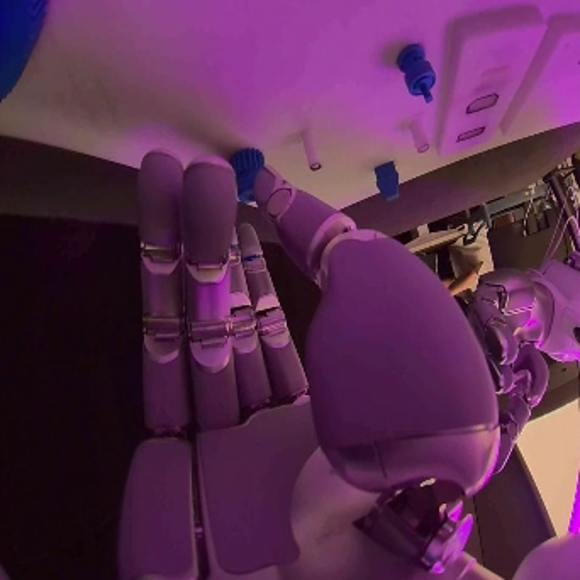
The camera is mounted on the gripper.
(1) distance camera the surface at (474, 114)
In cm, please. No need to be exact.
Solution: 10 cm
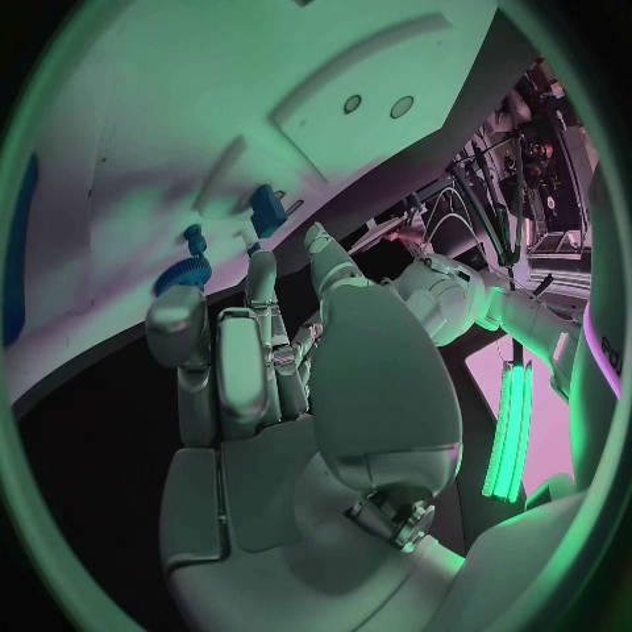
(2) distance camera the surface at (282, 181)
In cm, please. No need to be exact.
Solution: 12 cm
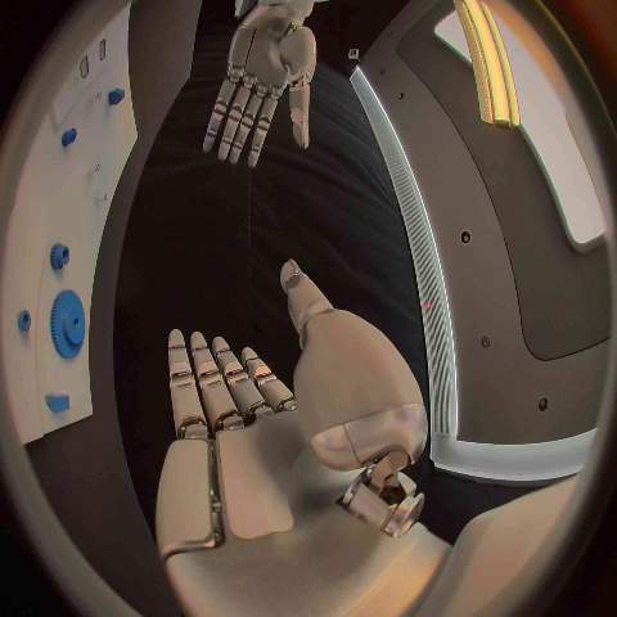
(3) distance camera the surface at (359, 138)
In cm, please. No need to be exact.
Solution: 119 cm
